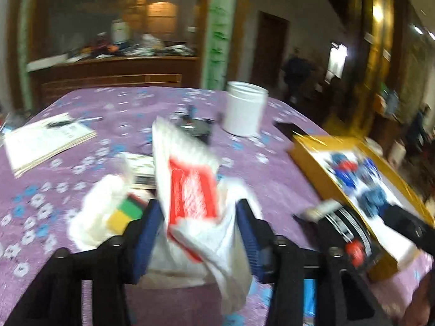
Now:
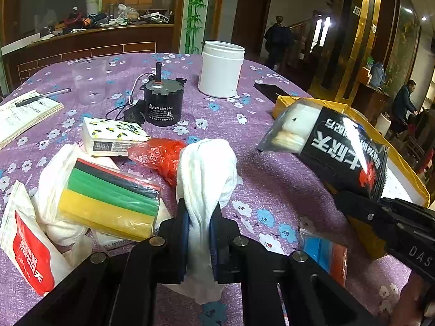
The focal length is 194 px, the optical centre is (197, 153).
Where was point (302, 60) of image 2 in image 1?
[319, 92]
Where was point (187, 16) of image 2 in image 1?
[209, 49]
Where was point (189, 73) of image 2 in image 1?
[213, 111]
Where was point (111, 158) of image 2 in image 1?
[150, 191]
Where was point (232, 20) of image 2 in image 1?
[251, 51]
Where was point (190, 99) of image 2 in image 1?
[216, 138]
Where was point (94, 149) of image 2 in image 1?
[135, 182]
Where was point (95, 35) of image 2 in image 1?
[120, 63]
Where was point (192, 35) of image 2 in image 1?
[213, 69]
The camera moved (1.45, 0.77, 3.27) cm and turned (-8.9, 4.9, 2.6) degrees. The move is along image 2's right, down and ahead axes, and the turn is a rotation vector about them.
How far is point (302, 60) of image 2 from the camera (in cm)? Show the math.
In image 1: (319, 92)
Lens distortion: too large to triangulate
Depth ≈ 272.8 cm
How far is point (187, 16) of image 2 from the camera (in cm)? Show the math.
In image 1: (209, 49)
Lens distortion: too large to triangulate
Depth ≈ 106.5 cm
